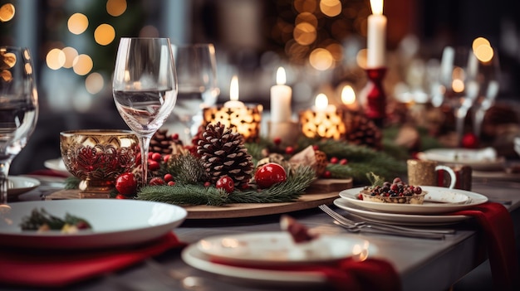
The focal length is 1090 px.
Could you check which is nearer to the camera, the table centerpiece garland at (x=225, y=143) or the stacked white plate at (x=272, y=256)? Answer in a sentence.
The stacked white plate is closer to the camera.
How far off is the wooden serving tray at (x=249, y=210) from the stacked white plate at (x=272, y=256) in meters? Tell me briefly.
Just about 0.35 meters.
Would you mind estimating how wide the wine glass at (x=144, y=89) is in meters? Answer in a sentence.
My estimate is 0.10 meters.
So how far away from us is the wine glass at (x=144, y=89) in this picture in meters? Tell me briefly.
Maybe 1.64 meters.
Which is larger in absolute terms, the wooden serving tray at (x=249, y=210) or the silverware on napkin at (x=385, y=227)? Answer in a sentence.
bigger is the wooden serving tray
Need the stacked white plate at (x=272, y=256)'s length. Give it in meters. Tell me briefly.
0.23 meters or so.
